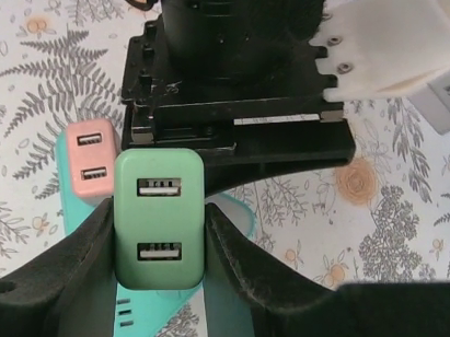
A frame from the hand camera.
**Which sideways nudge to the pink plug at pixel <92, 140> is the risky one with the green plug at pixel <160, 187> nearby, right or left from the camera's view?**
Right

**A tray lid slides in from the camera's right side. Which is hidden last: the pink plug at pixel <92, 140> or the green plug at pixel <160, 187>?**
The pink plug

**With two side-by-side cameras at this spot, which would have the smaller pixel offset between views: the pink plug at pixel <92, 140> or the green plug at pixel <160, 187>?**
The pink plug

**Assuming they are the same real size, which would fill more of this camera's frame, the pink plug at pixel <92, 140> or the green plug at pixel <160, 187>?**
The green plug

